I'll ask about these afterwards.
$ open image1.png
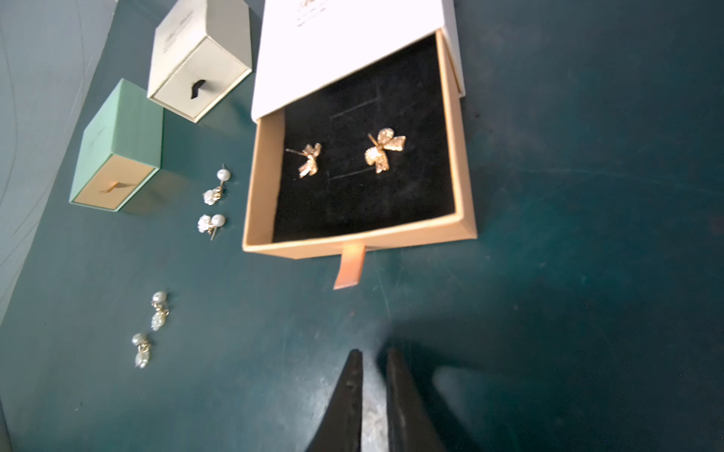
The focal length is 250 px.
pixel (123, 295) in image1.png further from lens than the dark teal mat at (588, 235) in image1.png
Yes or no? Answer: yes
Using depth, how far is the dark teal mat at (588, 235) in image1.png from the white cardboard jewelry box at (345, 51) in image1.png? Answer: Just about 108 mm.
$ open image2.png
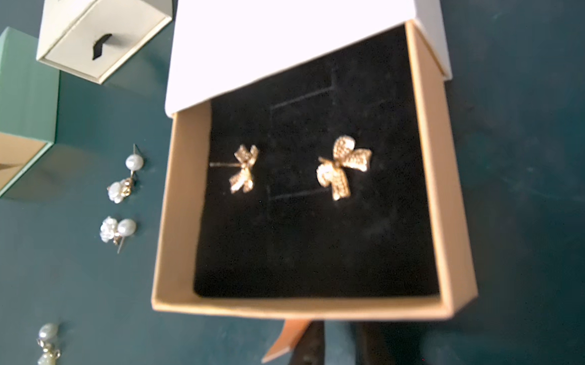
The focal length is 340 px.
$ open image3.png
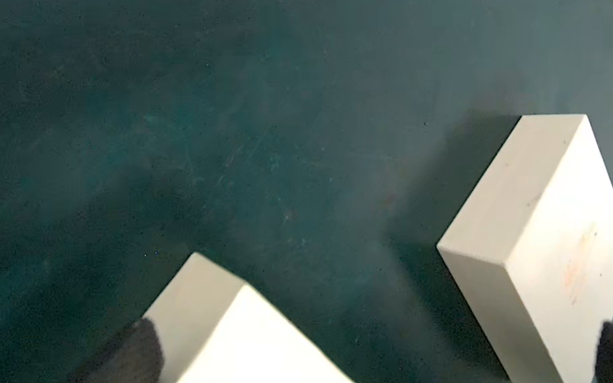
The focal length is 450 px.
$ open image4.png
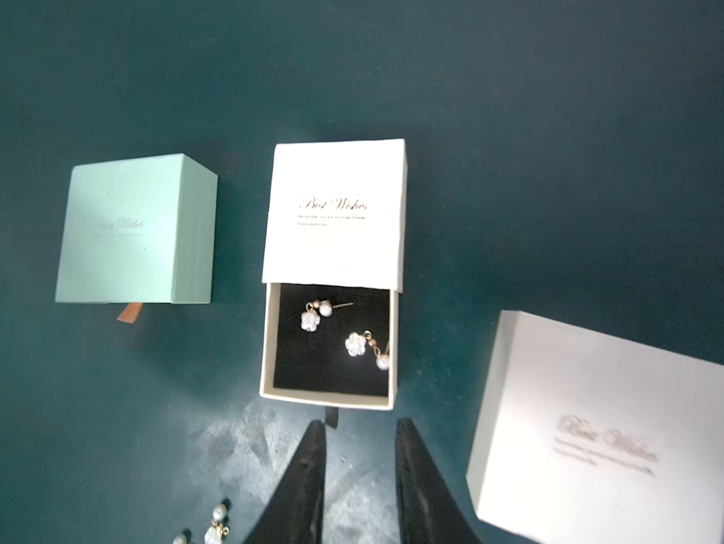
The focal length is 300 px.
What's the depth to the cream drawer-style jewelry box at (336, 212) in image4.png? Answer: That's 179 mm.
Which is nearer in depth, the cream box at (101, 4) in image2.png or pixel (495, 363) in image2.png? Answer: It's pixel (495, 363) in image2.png.
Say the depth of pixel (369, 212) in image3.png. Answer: I'd say 178 mm.
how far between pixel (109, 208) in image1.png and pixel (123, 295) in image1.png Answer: It comes to 112 mm.
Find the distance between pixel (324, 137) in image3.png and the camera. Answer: 164 mm or so.
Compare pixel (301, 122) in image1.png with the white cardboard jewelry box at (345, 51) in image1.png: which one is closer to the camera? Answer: The white cardboard jewelry box at (345, 51) in image1.png sits closer.
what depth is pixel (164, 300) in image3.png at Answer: That's 138 mm.
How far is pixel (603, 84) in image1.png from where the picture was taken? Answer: The depth is 88 mm.
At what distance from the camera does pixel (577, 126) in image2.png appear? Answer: I'd say 81 mm.
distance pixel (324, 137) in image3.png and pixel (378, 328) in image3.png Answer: Approximately 73 mm.
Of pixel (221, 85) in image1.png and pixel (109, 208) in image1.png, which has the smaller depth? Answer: Pixel (221, 85) in image1.png, by the look of it.
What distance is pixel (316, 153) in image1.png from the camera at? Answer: I'd estimate 118 mm.
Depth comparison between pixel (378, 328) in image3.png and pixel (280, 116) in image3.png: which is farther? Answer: The farther one is pixel (378, 328) in image3.png.
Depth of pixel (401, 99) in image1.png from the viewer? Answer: 101 mm.
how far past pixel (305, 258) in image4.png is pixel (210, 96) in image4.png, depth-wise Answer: 71 mm more distance.
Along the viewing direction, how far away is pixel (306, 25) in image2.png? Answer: It's about 95 mm away.
